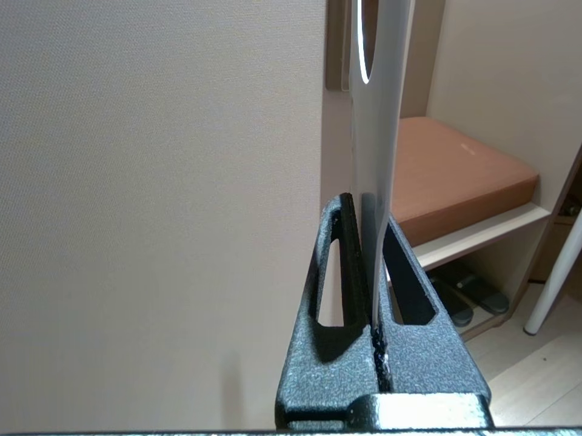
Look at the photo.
> What's the z-distance of the spot at pixel 544,64 from the camera (cm)? Roughly is fine.
Approximately 86 cm
> is the camera less than 20 cm away from the spot at pixel 29,193
True or false?
False
> For the log: distance between the spot at pixel 516,395 and the spot at pixel 498,391 (cm)? Roughly is fine.
Approximately 5 cm
> distance camera the spot at pixel 516,395
(Unit: cm) Roughly is fine.
Approximately 99 cm
> Give me the range from the camera to the spot at pixel 205,42. (Unit: cm) Roughly is fine.
Approximately 30 cm
> Let me know whether the spot at pixel 125,25 is farther from the camera than 60 cm. True or false?
False
> which one is more distant the spot at pixel 498,391 or the spot at pixel 53,231
The spot at pixel 498,391
